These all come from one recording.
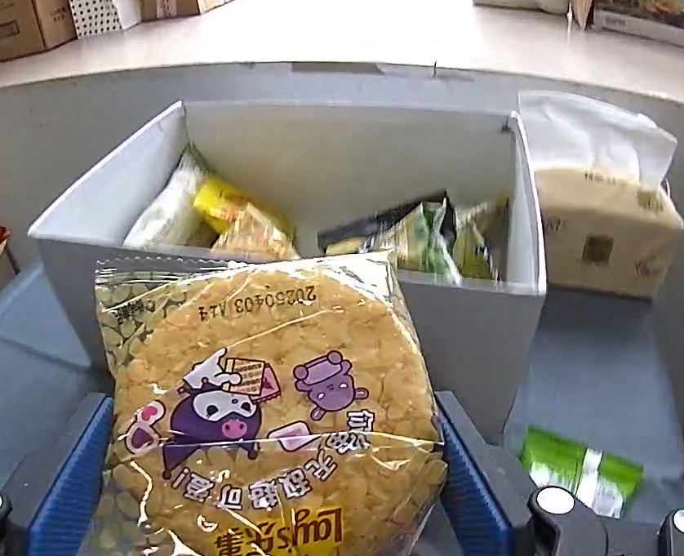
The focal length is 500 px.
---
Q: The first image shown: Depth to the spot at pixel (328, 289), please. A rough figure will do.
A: Roughly 5 inches
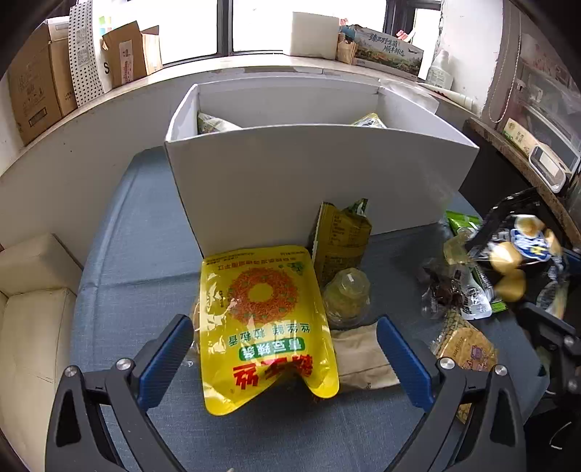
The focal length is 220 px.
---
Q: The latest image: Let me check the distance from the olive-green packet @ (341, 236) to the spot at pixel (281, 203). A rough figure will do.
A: Roughly 2 inches
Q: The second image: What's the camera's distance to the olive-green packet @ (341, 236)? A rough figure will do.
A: Roughly 7 inches
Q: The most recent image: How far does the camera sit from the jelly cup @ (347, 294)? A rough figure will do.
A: Roughly 6 inches
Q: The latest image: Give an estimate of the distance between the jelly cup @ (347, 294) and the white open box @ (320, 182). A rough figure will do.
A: Roughly 3 inches
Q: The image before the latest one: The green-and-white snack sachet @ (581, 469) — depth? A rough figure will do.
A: Roughly 10 inches
